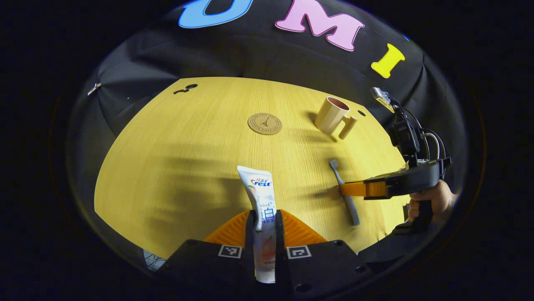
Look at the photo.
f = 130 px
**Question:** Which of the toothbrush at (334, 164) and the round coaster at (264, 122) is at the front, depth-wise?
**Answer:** That would be the toothbrush.

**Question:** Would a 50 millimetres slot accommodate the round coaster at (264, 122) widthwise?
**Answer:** nope

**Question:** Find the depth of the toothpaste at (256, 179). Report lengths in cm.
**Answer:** The toothpaste at (256, 179) sits about 13.8 centimetres away.

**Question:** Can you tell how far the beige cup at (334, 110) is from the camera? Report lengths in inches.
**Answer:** It's about 11.5 inches away.

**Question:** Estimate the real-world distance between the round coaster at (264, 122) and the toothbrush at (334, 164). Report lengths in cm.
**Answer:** That's roughly 21.4 centimetres.

